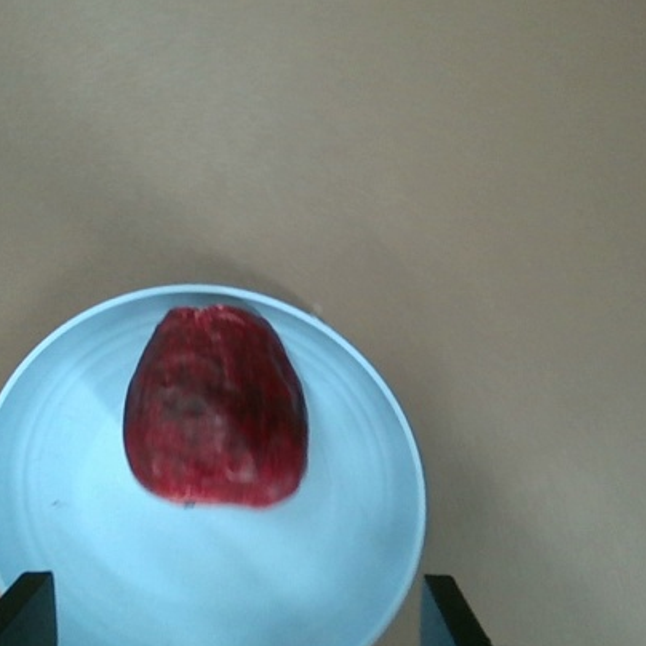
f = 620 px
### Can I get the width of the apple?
Approximately 2.7 in.

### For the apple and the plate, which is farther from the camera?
The plate.

